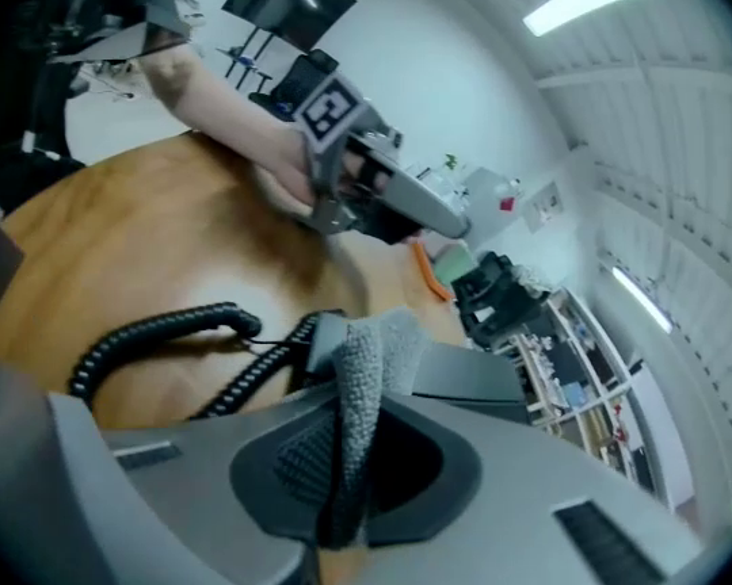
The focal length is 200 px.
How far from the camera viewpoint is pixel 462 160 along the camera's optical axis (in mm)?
1976

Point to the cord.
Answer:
(161, 335)

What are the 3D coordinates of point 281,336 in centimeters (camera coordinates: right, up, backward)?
(-6.0, -3.2, -13.7)

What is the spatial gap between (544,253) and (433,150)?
2.265 meters

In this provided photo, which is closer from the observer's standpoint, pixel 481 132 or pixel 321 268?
pixel 321 268

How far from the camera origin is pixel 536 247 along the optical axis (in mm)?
2478

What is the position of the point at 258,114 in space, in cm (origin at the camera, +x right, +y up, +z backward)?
(-12.0, 19.9, -16.7)

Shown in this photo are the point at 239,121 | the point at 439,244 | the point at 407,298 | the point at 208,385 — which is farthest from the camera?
the point at 439,244

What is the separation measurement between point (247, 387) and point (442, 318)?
0.381 metres

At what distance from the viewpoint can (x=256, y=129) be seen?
0.551ft

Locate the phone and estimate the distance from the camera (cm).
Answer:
[473, 374], 14.9 cm

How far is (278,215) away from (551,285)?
193.6cm

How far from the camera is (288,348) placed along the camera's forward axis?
0.400 feet

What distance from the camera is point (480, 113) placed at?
1.616 meters

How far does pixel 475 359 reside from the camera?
0.161m

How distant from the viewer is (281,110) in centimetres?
159.3

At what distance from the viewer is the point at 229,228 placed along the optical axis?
0.147 metres

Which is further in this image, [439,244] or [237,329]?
[439,244]

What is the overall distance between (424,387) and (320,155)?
0.665ft
